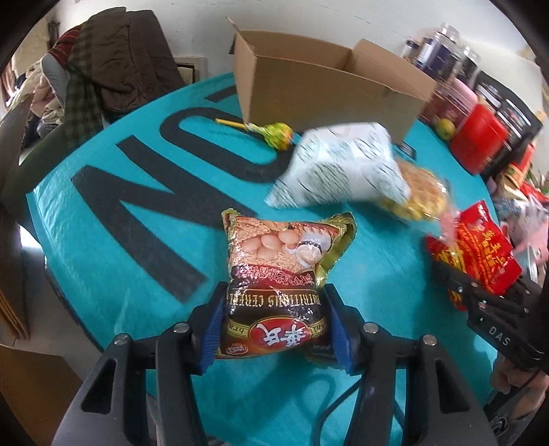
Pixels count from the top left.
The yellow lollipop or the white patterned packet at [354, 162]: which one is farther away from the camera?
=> the yellow lollipop
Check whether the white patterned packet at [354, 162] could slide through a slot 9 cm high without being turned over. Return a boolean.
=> true
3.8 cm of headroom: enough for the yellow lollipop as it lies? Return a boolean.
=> true
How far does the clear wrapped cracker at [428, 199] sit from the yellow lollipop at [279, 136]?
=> 14.4 cm
